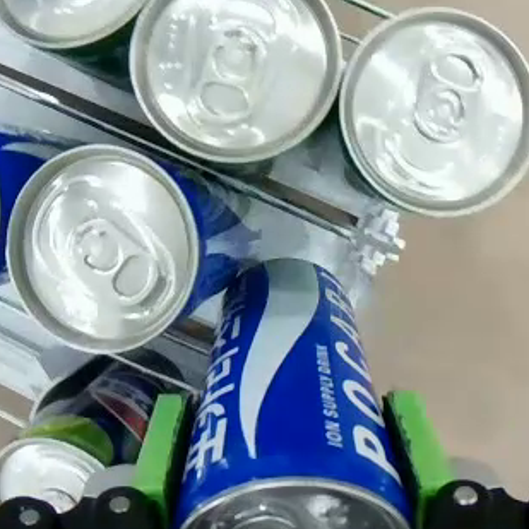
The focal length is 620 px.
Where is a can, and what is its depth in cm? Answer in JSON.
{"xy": [295, 509], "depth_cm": 10.1}
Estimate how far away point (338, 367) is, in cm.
14.3
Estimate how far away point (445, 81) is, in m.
0.148
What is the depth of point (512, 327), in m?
0.301
